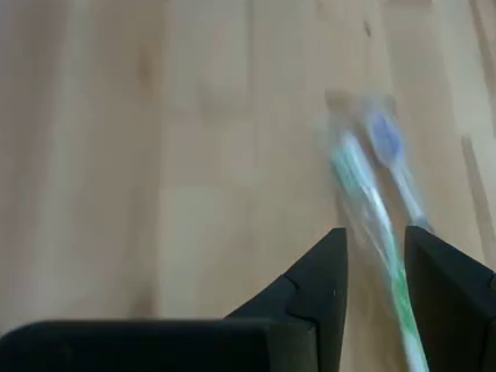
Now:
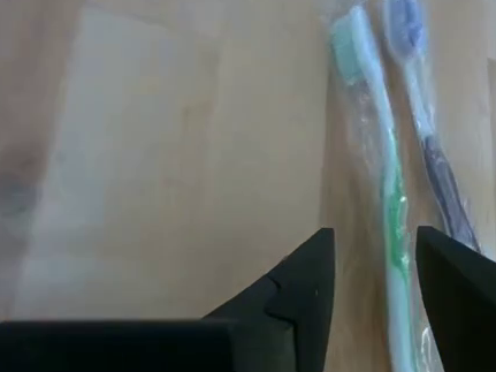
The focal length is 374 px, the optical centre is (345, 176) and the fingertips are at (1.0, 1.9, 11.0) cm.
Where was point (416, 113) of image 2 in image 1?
[407, 203]
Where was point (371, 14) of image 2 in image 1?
[359, 134]
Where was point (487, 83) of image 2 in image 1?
[462, 157]
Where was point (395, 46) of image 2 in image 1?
[382, 155]
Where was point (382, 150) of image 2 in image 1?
[383, 242]
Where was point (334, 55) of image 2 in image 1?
[336, 177]
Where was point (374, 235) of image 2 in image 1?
[388, 309]
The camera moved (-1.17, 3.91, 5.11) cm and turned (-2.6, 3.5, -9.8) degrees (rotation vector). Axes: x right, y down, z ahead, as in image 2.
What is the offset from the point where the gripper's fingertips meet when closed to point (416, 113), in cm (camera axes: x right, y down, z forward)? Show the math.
Same point in image 1: (407, 203)
Lens distortion: small
With the camera's turn undone = (407, 203) rotated by (2.6, -3.5, 9.8) degrees = (380, 194)
Shift in y = 194 - 113 = 81 px
Pixels from centre = 194 - 176 = 18 px
Depth = (focal length × move down - pixels from centre × move ahead) / shift = (374 × 3.91 - 18 × 5.11) / 81 = (1462.34 - 91.98) / 81 = 1370.36 / 81 = 16.9 cm
Right of the camera = (x - centre x) × depth / focal length = (416 - 345) × 16.9 / 374 = 3.2 cm
Down from the camera = (y - centre y) × depth / focal length = (113 - 176) × 16.9 / 374 = -2.8 cm
Offset = (right, down, depth) - fingertips = (3.2, -2.8, 16.9) - (1.0, 1.9, 11.0) = (2.2, -4.7, 5.9) cm
Between the fingers? no
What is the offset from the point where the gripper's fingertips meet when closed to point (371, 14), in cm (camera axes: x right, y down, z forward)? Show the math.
Same point in image 1: (359, 134)
Lens distortion: small
With the camera's turn undone = (359, 134) rotated by (2.6, -3.5, 9.8) degrees = (345, 118)
Shift in y = 118 - 14 = 104 px
Pixels from centre = 118 - 176 = -58 px
Depth = (focal length × move down - pixels from centre × move ahead) / shift = (374 × 3.91 - (-58) × 5.11) / 104 = (1462.34 - (-296.38)) / 104 = 1758.72 / 104 = 16.9 cm
Right of the camera = (x - centre x) × depth / focal length = (371 - 345) × 16.9 / 374 = 1.2 cm
Down from the camera = (y - centre y) × depth / focal length = (14 - 176) × 16.9 / 374 = -7.3 cm
Offset = (right, down, depth) - fingertips = (1.2, -7.3, 16.9) - (1.0, 1.9, 11.0) = (0.2, -9.2, 5.9) cm
Between the fingers? no
